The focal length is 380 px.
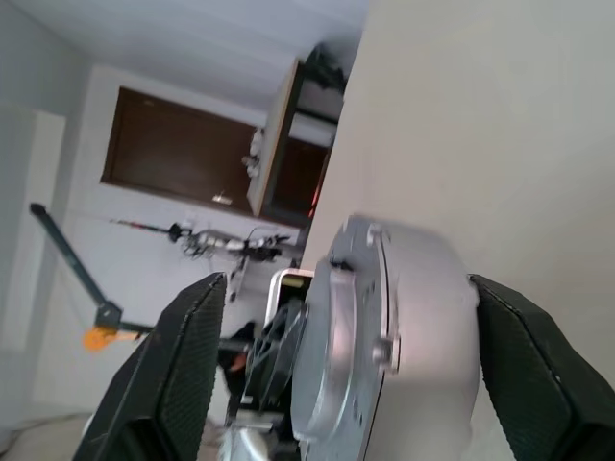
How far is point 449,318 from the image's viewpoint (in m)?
0.08

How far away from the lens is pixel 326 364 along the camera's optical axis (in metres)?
0.09

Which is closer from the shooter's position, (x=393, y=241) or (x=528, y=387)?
(x=528, y=387)

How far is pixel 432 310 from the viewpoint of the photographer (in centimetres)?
8.3

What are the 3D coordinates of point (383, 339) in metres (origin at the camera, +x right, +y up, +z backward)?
(0.017, -0.023, -0.078)

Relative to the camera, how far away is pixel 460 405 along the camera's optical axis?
0.08m

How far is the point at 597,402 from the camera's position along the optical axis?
62 mm

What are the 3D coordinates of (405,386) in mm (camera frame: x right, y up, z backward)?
(21, -32, -76)

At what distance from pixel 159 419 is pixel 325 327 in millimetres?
49

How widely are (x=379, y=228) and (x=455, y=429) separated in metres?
0.05

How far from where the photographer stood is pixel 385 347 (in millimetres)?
77

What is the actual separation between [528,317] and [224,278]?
0.229 feet

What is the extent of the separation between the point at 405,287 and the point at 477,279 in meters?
0.02

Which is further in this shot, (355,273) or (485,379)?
(355,273)

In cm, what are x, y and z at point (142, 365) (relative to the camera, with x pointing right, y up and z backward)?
(-2.9, -2.5, -6.8)

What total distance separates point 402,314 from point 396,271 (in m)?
0.01

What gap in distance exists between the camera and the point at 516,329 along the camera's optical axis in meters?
0.07

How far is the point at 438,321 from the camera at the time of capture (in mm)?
81

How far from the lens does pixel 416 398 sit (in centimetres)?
7.7

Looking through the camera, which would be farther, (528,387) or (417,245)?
(417,245)
